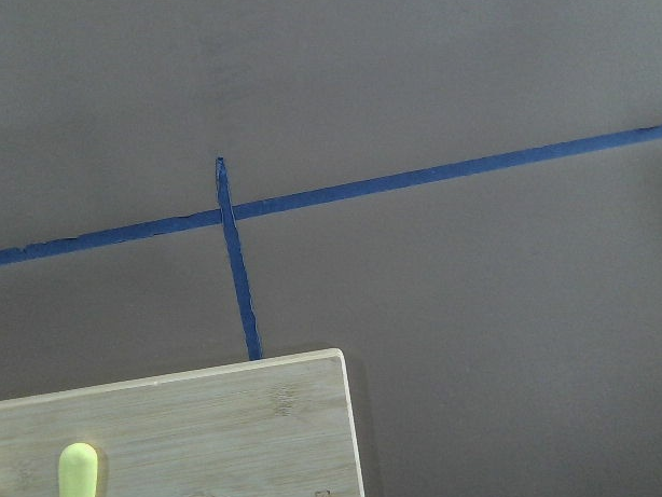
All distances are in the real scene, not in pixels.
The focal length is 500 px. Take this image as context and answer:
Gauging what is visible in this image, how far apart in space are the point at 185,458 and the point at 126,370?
0.07 metres

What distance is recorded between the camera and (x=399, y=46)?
0.34m

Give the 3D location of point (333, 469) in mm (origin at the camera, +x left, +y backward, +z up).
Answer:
(-2, -323, -142)

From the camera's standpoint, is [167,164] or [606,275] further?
[606,275]

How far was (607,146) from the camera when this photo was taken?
0.35 m

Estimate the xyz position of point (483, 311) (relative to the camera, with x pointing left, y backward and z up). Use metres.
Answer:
(-0.105, -0.347, -0.043)

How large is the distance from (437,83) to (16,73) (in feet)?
0.92

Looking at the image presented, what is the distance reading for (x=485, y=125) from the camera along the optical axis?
348 mm

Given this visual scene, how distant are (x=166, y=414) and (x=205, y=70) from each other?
0.23m

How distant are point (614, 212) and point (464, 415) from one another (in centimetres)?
17.7

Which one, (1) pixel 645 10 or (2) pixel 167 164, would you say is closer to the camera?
(2) pixel 167 164

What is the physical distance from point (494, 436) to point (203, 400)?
19.8 centimetres

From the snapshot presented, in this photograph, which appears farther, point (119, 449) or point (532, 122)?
point (532, 122)

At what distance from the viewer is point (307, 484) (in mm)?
321

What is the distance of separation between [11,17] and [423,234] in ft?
1.01

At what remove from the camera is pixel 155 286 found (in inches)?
12.98

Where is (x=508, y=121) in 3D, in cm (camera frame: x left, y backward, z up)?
(-12.3, -34.9, 8.8)

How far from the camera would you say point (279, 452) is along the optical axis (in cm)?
32.0

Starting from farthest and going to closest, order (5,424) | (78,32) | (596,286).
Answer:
(596,286) → (78,32) → (5,424)

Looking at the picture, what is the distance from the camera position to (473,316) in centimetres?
34.6

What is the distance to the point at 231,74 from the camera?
0.33 meters

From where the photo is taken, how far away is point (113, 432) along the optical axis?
31.2 cm

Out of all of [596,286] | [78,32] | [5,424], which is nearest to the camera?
[5,424]
